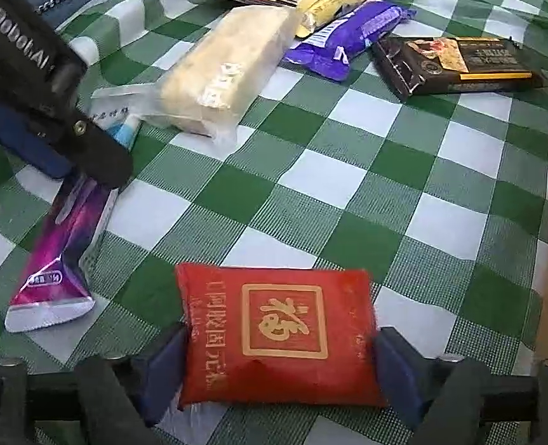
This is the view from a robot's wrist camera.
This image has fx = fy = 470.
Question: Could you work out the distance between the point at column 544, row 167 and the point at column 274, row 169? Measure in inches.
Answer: Roughly 5.9 inches in a straight line.

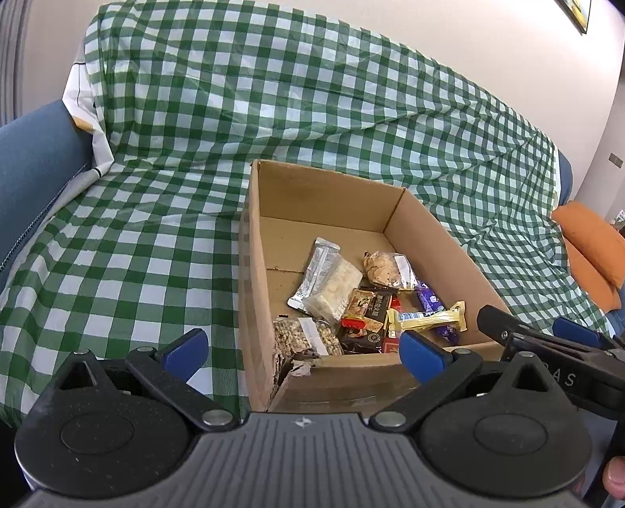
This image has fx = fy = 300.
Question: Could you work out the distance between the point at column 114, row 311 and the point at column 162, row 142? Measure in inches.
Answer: Roughly 17.7 inches in a straight line.

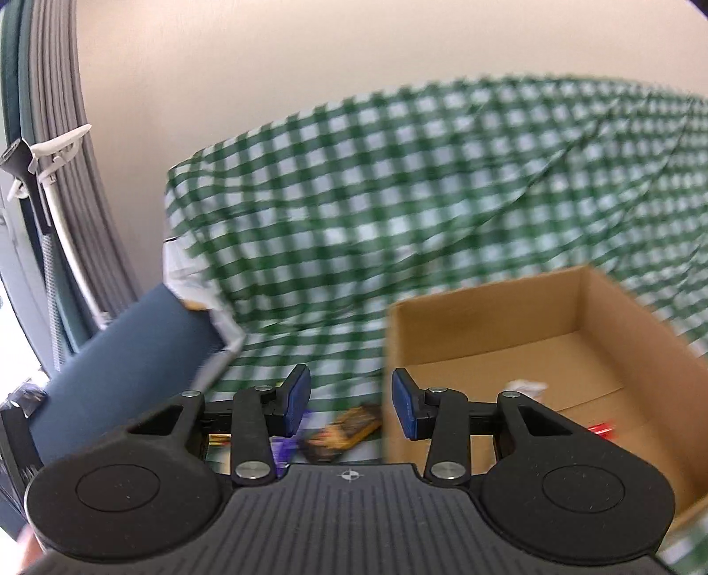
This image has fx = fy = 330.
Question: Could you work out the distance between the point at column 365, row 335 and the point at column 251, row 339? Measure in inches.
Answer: Roughly 9.5 inches in a straight line.

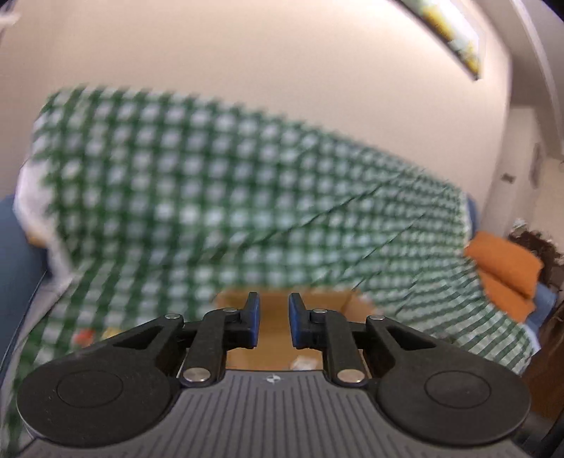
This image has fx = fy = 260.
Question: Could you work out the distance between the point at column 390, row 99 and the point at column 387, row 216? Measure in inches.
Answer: Roughly 19.7 inches in a straight line.

